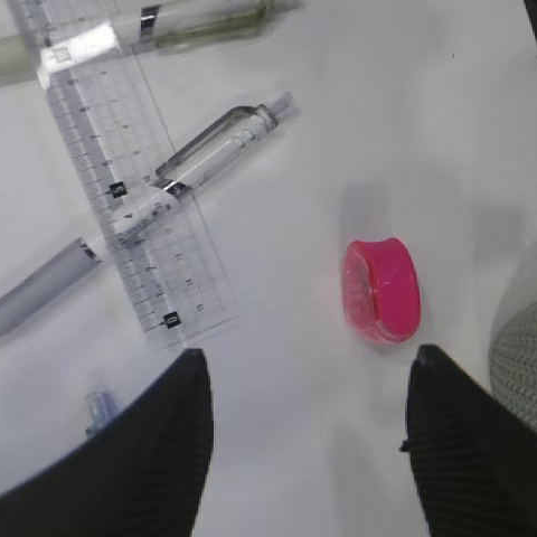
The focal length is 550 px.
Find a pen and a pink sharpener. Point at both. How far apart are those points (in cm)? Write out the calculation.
Pen: pixel (197, 162), depth ≈ 20.5 cm
Pink sharpener: pixel (379, 280), depth ≈ 19.5 cm
Difference in the image plane ≈ 8.0 cm
Depth difference = 20.5 - 19.5 = 1.0 cm
Distance = √(difference in the image plane² + depth difference²) = √(8.0² + 1.0²) = 8.1 cm
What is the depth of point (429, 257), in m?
0.24
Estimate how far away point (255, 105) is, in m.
0.22
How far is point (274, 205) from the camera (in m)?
0.22
